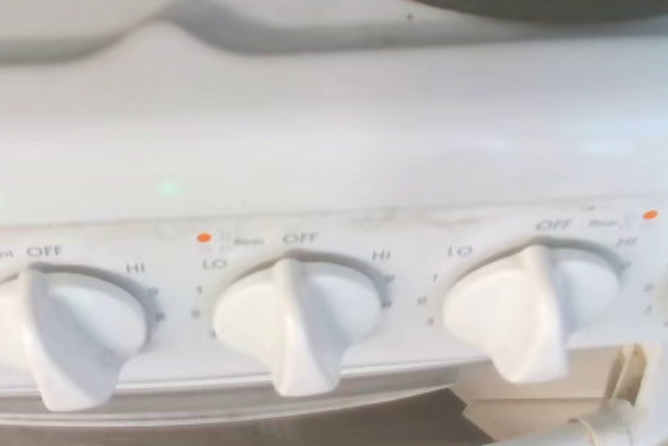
1. If the image were mistakenly rotated a full 360 degrees, which side of centre would the burner knob at (517, 309) land on, left or right?
Right.
2. When the wrist drifts right in the image from above the oven knob at (67, 327), is it going away from or toward the burner knob at (517, 309)?
Toward.
